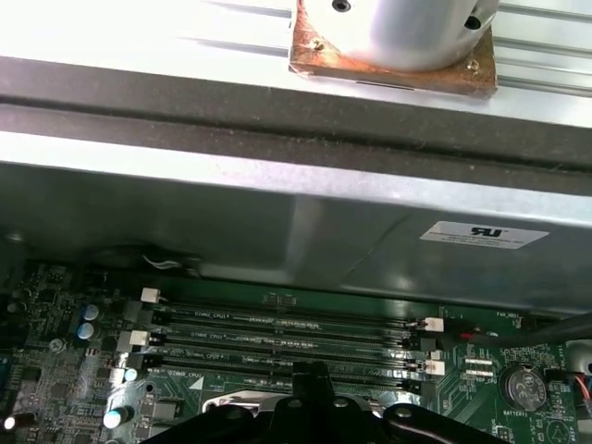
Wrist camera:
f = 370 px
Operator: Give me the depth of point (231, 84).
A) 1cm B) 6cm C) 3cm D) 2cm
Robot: B
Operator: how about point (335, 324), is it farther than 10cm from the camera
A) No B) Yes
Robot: B
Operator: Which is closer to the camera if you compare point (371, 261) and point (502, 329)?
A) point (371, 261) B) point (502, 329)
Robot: A
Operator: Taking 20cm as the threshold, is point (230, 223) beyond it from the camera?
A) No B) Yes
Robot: A
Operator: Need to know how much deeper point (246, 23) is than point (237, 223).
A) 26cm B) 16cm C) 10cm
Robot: B
